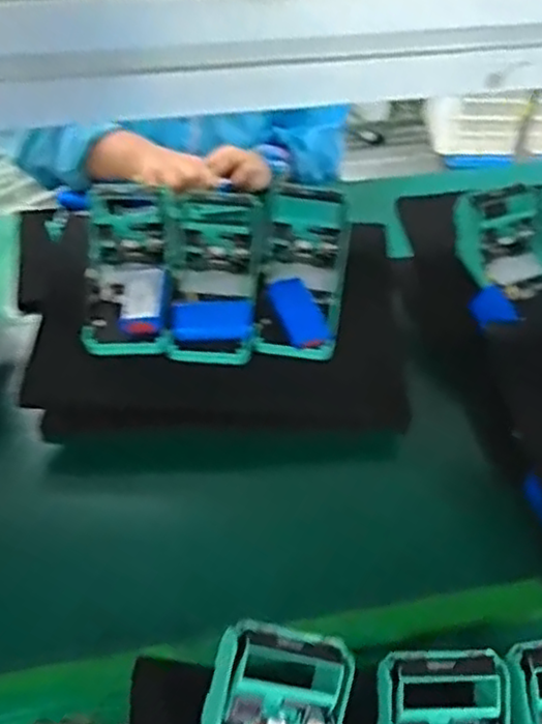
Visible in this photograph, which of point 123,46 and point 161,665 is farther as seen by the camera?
point 161,665

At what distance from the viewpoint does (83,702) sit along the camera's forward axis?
17.45 inches

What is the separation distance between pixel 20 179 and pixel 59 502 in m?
1.684

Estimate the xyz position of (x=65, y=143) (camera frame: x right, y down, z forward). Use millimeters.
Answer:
(-255, -263, 946)

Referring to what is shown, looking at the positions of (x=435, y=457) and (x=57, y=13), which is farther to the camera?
(x=435, y=457)

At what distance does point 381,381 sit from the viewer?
0.699 meters

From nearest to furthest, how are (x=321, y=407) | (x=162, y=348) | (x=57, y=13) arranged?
(x=57, y=13), (x=162, y=348), (x=321, y=407)

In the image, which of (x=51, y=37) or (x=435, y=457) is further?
(x=435, y=457)

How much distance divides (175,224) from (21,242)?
1.062 ft

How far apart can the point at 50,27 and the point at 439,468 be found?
527mm

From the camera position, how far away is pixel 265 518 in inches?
28.75

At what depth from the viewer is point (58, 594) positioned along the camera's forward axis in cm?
68.7

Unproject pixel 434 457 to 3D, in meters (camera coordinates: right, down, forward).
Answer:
(0.165, 0.098, 0.681)

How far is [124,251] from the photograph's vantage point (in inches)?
28.53

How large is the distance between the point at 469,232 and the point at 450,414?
0.634 ft

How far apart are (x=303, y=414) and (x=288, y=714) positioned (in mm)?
368

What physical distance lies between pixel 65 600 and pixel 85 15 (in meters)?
0.572

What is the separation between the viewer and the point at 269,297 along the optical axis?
0.662m

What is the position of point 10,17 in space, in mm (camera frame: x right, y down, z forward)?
(-88, -114, 266)

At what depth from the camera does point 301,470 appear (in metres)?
0.723

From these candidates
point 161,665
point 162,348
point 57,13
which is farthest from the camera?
point 162,348

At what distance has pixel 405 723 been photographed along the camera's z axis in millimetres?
374

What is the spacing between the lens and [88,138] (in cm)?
95.3
